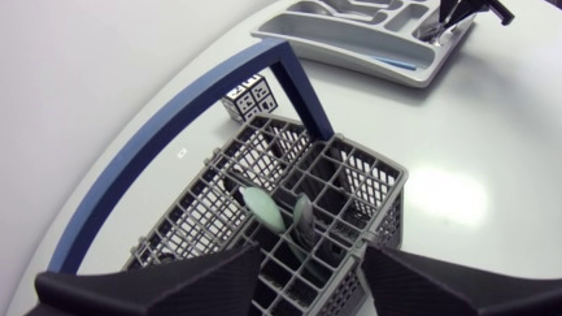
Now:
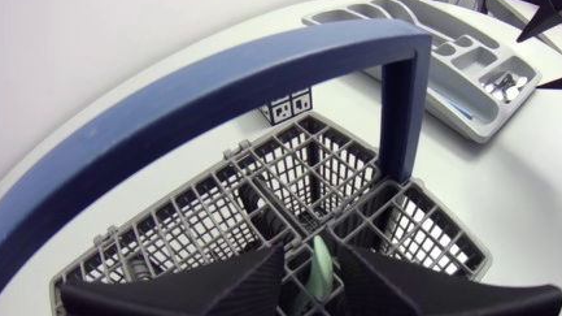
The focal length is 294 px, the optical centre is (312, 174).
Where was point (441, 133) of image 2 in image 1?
[387, 89]
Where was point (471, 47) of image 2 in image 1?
[402, 7]
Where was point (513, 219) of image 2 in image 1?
[469, 141]
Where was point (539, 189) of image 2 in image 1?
[491, 109]
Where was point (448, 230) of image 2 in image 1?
[370, 161]
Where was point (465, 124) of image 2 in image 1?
[404, 75]
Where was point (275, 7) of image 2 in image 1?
[228, 27]
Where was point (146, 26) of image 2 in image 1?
[122, 81]
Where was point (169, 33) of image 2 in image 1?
[143, 80]
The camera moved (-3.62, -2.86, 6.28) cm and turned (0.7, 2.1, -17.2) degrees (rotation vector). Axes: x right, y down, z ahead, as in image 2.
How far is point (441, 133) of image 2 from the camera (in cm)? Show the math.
In image 1: (387, 89)
Lens distortion: too large to triangulate
Depth ~ 34.6 cm
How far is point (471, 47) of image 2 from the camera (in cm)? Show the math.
In image 1: (402, 7)
Lens distortion: too large to triangulate
Depth ~ 40.9 cm
